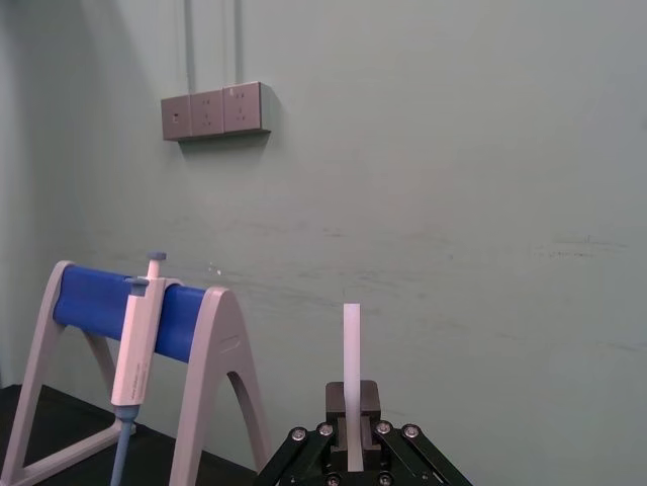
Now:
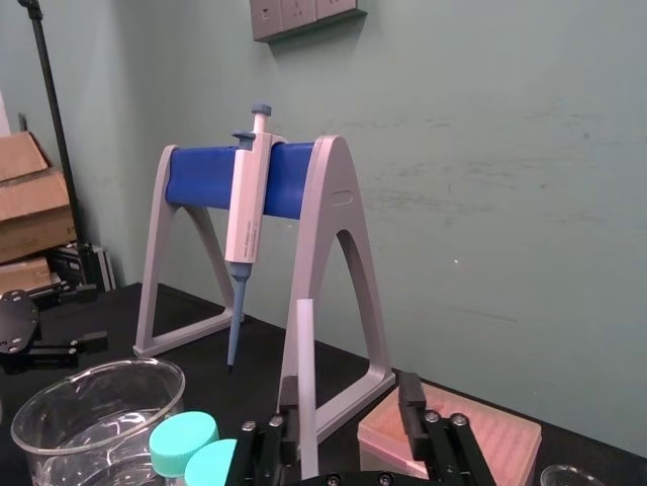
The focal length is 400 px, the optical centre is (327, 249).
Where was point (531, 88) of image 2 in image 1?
[407, 213]
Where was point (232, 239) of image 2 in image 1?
[119, 383]
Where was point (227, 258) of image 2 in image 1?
[114, 401]
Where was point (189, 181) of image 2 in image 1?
[81, 304]
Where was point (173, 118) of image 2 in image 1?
[74, 197]
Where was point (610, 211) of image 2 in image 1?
[472, 321]
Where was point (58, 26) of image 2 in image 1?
out of view
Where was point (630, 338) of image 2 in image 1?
[494, 431]
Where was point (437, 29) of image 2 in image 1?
[331, 154]
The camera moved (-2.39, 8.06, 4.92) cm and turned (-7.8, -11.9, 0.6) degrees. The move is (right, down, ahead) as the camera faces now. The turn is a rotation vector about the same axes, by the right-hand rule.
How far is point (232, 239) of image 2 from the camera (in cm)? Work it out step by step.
Match in image 1: (119, 383)
Lens distortion: small
Corrected for the turn = (119, 383) rotated by (7.8, 11.9, -0.6) degrees = (221, 318)
Disparity in y = 318 − 239 = 79 px
Pixels from centre = 318 − 249 = 69 px
Depth = (focal length × move down − pixels from centre × move ahead) / disparity = (400 × 8.06 − 69 × 4.92) / 79 = (3224 − 339.48) / 79 = 2884.52 / 79 = 36.5 cm
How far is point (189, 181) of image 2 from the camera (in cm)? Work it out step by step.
Match in image 1: (81, 304)
Lens distortion: small
Corrected for the turn = (81, 304) rotated by (7.8, 11.9, -0.6) degrees = (186, 248)
Disparity in y = 248 − 181 = 67 px
Pixels from centre = 248 − 249 = -1 px
Depth = (focal length × move down − pixels from centre × move ahead) / disparity = (400 × 8.06 − (-1) × 4.92) / 67 = (3224 − (-4.92)) / 67 = 3228.92 / 67 = 48.2 cm
